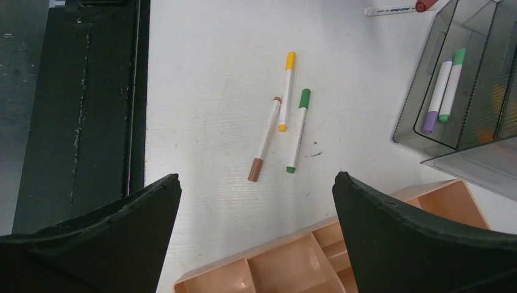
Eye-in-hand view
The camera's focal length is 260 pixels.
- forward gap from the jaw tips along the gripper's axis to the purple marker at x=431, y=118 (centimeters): 18.2
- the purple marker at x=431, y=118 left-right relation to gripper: right
